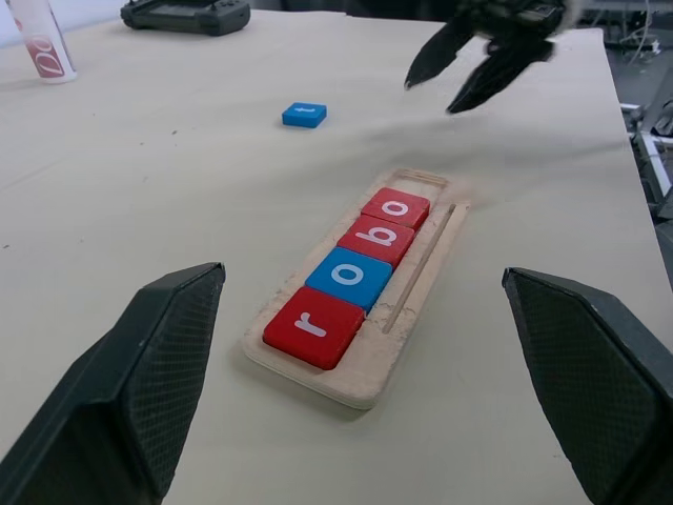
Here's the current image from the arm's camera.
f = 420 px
the depth at the point at x=140, y=18?

Roughly 60.1 cm.

the depth at the point at x=446, y=303?

Roughly 19.5 cm.

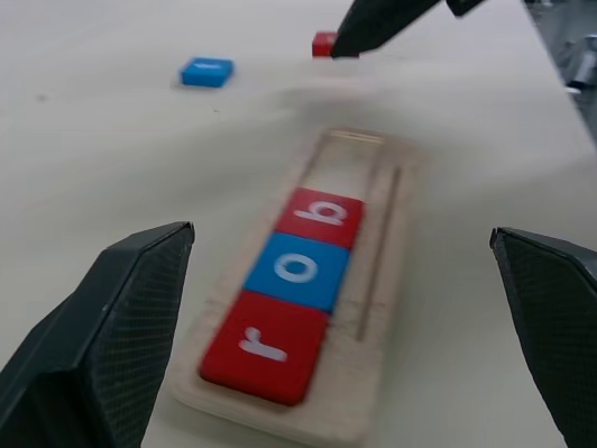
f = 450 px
the depth at the point at x=552, y=301?

Roughly 7.8 cm.

the depth at the point at x=196, y=442?

Roughly 12.0 cm.

